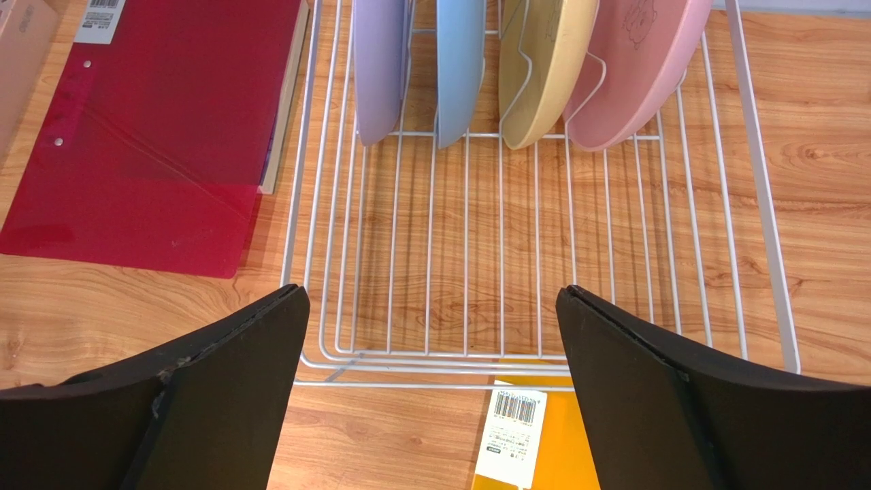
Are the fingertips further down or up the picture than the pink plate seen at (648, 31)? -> down
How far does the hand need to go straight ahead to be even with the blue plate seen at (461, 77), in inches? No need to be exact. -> about 6 inches
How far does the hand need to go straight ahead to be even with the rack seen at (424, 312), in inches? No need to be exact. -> about 4 inches
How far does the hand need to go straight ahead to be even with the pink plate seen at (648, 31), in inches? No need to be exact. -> about 8 inches
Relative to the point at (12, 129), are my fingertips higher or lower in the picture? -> lower
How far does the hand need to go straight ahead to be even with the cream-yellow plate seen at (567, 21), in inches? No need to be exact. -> about 6 inches
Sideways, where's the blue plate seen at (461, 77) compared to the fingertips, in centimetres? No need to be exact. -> right by 2 centimetres
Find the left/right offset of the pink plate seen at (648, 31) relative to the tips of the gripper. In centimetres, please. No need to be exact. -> right by 14 centimetres
